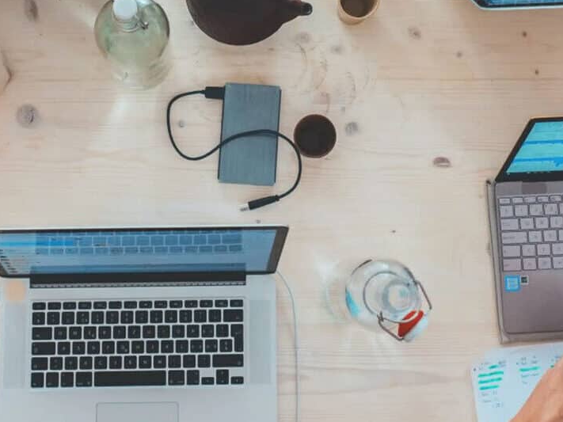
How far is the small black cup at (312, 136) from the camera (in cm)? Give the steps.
Edges: (314, 114), (314, 158)
True span: about 6.6 cm
Span in pixels = 158 - 114 = 44 px
Focal length: about 700 px
Depth = focal length * true span / span in pixels = 700 * 6.6 / 44 = 105.0 cm
